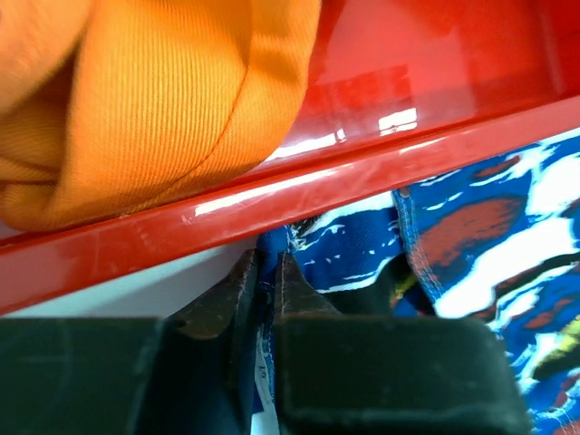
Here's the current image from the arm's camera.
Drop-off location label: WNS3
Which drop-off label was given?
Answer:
The drop-off label is WNS3.
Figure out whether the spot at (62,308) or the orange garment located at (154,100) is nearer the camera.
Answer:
The orange garment located at (154,100), I think.
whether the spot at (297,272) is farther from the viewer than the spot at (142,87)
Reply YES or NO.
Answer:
YES
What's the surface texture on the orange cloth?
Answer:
Fine ribbed lines
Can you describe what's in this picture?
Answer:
A dark gripper is at a piece of blue patterned fabric beside a shiny red tray that has orange cloth in it.
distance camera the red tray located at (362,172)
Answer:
Approximately 10.7 cm.
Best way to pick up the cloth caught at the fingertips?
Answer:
Pinch a fold and lift gently
